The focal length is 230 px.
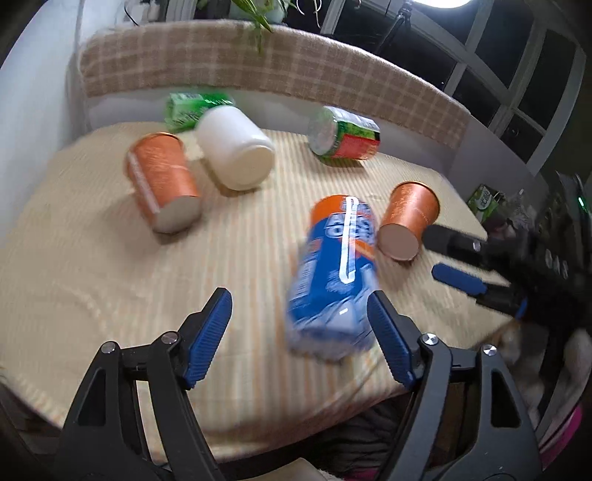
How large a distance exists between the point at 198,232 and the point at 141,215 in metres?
0.067

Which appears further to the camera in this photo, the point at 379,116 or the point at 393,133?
the point at 393,133

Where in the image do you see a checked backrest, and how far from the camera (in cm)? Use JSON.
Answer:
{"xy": [259, 63], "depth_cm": 30.8}

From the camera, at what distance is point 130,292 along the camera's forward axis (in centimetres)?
14.3

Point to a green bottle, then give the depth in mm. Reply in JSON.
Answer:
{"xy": [192, 107], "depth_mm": 286}

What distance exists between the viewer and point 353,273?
5.41 inches

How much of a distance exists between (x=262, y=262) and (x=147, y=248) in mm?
108

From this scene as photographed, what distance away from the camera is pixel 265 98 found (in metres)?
0.365

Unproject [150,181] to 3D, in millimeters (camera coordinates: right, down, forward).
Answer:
(-123, -44, 158)

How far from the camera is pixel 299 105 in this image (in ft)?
1.264

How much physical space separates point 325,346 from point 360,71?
1.442ft

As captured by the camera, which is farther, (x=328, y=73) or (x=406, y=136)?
(x=406, y=136)

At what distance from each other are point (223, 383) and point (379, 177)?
367 millimetres

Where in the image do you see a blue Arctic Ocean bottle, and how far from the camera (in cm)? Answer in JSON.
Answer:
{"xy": [333, 266], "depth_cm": 14.1}

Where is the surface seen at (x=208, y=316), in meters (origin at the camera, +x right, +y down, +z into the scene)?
(-0.037, 0.034, 0.084)

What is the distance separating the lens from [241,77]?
0.324 meters

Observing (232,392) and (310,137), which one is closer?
(232,392)

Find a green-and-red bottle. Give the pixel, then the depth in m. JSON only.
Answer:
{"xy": [344, 137], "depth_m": 0.299}

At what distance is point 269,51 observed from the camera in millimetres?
293

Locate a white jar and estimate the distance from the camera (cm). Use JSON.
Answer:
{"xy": [237, 152], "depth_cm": 20.3}

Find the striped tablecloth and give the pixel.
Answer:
[93, 259]

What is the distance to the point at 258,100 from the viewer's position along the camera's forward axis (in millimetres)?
365

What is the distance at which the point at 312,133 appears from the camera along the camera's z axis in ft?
1.131
